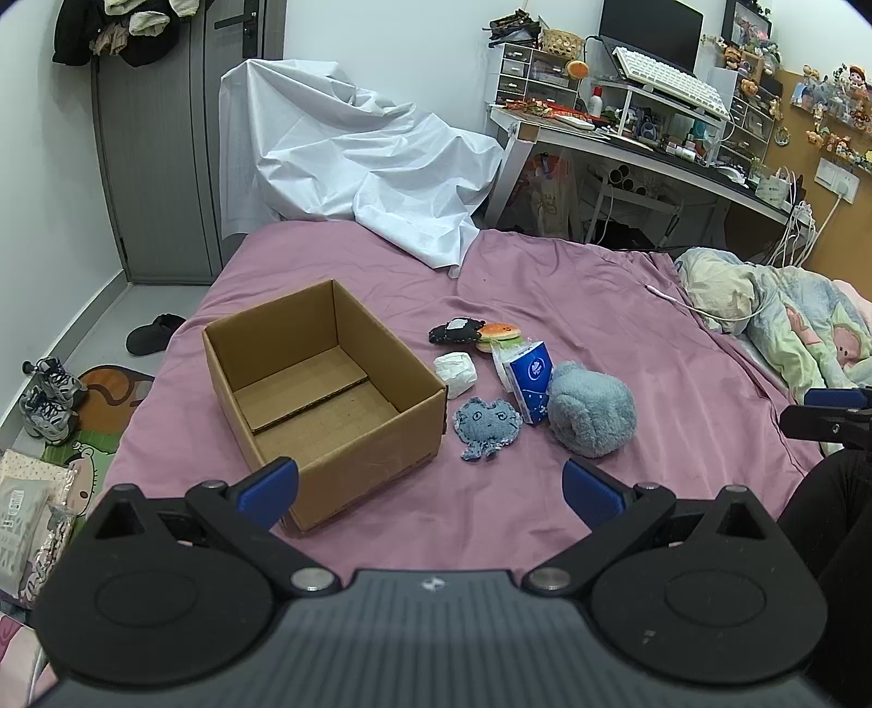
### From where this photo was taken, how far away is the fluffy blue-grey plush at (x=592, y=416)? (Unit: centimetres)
about 34 centimetres

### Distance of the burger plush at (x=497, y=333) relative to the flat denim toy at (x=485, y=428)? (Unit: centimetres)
about 13 centimetres

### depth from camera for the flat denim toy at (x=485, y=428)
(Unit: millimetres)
about 382 millimetres

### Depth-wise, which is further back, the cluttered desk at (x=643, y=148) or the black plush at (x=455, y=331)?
the cluttered desk

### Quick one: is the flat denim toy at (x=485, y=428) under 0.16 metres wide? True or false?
true

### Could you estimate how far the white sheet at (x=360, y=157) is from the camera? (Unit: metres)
about 0.82 metres

